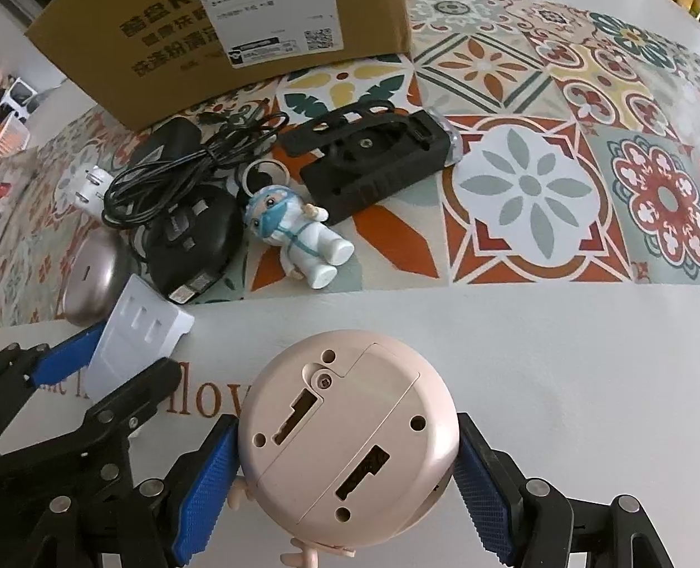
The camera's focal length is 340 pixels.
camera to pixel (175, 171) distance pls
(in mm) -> about 156 mm
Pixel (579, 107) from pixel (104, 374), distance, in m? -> about 0.311 m
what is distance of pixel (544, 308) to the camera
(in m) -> about 0.125 m
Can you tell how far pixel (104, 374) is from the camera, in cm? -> about 14.5 cm
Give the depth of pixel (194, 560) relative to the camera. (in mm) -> about 118 mm
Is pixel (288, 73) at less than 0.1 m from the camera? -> no
